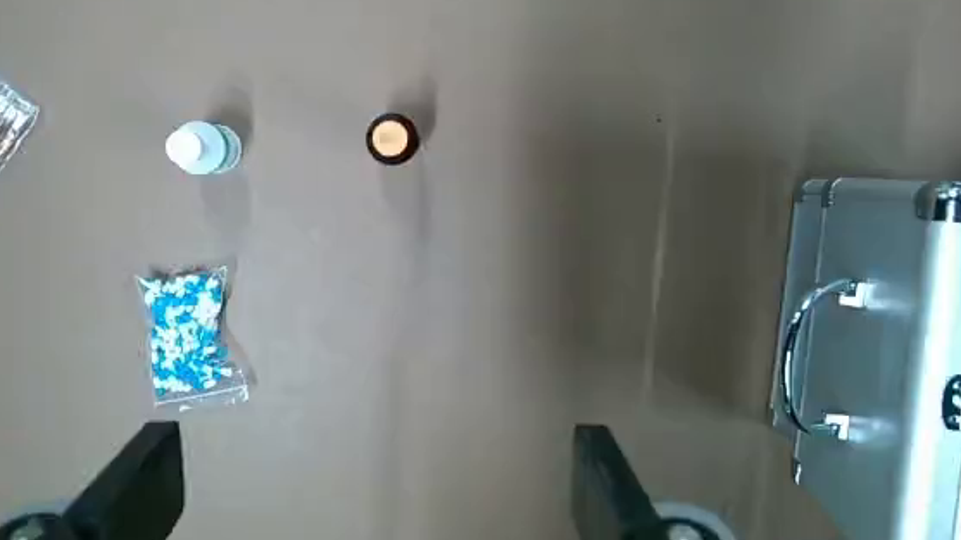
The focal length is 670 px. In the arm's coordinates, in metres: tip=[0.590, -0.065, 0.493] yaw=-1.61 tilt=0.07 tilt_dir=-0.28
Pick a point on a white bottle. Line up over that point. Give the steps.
White bottle: pixel (200, 147)
Where the gripper would land: (409, 239)
Gap right in the image ≈ -0.171 m
Gap up in the image ≈ 0.085 m
Image right, in the arm's axes = (cos(yaw), sin(yaw)) = (cos(-1.61), sin(-1.61)) = (-0.039, -0.999)
Image up, in the arm's axes = (-sin(yaw), cos(yaw)) = (0.999, -0.039)
Move = gap right * image right + gap up * image up = -0.171 * (-0.039, -0.999) + 0.085 * (0.999, -0.039) = (0.092, 0.168) m
Goal = tip + move = (0.590, -0.065) + (0.092, 0.168) = (0.682, 0.103) m
Distance to move = sqrt(0.092^2 + 0.168^2) = 0.192 m
Already lined up (within 0.02 m)? 0.192 >= 0.02, so no
